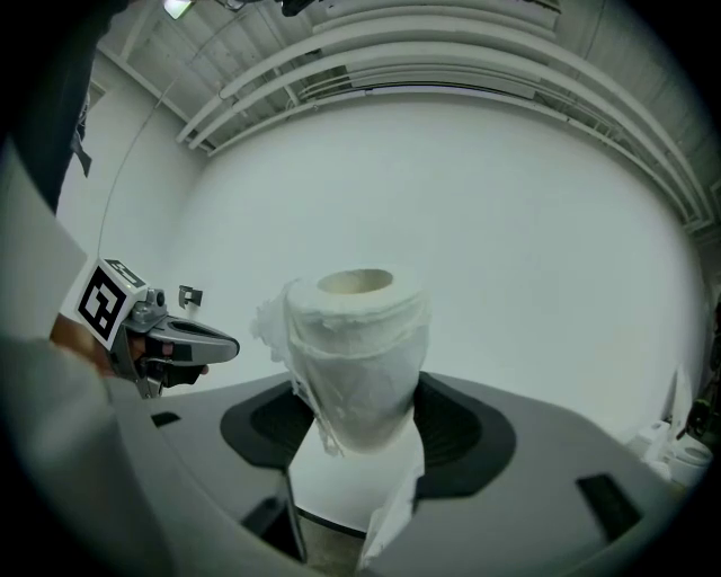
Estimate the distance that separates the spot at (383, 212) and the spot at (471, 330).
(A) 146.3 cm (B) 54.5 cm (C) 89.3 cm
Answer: (B)
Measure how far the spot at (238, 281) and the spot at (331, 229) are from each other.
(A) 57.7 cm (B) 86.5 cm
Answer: (A)
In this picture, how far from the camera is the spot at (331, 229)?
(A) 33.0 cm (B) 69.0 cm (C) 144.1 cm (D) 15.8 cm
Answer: (B)
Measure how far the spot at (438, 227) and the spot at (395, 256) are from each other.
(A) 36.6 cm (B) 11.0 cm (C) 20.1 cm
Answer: (C)
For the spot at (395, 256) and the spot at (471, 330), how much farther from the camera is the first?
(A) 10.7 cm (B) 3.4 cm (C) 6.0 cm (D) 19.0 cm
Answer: (A)
